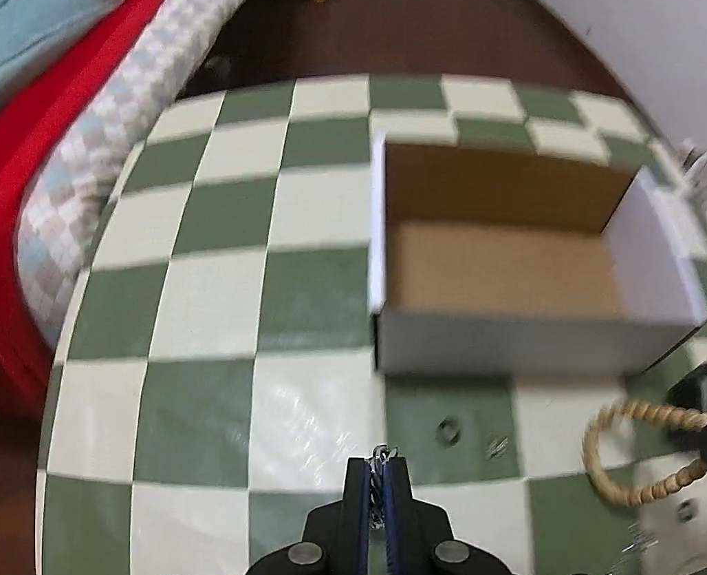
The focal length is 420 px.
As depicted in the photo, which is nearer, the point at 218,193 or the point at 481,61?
the point at 218,193

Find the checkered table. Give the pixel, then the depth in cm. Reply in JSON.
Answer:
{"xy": [205, 388], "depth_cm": 24.1}

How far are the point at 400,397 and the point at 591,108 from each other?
0.401m

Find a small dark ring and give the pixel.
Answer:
(447,430)

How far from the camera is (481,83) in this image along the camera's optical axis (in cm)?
41.4

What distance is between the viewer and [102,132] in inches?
16.12

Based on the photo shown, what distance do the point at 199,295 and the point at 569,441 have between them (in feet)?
0.839

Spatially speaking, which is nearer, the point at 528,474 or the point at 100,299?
the point at 528,474

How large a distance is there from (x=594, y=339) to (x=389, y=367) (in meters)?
0.113

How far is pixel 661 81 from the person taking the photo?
93.1 cm

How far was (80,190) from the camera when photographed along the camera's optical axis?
365mm

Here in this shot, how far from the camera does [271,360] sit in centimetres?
24.8

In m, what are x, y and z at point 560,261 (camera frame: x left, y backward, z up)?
(-0.147, -0.277, 0.023)

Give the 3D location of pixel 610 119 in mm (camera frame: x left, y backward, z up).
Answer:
(-282, -388, 204)

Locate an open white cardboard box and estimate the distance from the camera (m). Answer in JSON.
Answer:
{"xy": [514, 277], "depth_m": 0.271}

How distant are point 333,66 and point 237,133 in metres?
1.119

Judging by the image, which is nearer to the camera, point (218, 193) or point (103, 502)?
point (103, 502)

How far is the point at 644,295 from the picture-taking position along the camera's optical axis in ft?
0.747

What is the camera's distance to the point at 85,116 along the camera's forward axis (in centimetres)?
40.8

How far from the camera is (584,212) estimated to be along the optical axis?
27.5 cm
